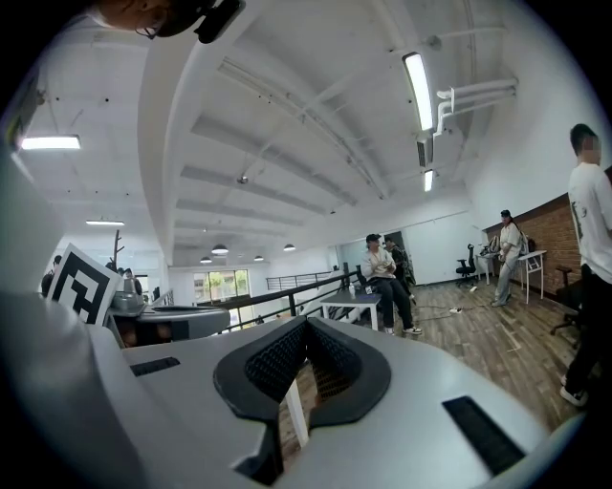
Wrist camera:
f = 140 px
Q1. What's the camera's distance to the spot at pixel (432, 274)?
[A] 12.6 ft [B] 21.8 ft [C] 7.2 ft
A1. A

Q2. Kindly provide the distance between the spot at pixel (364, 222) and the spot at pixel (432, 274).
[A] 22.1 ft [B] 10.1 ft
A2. B

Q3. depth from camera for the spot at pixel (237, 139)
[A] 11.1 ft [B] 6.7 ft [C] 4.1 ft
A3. B

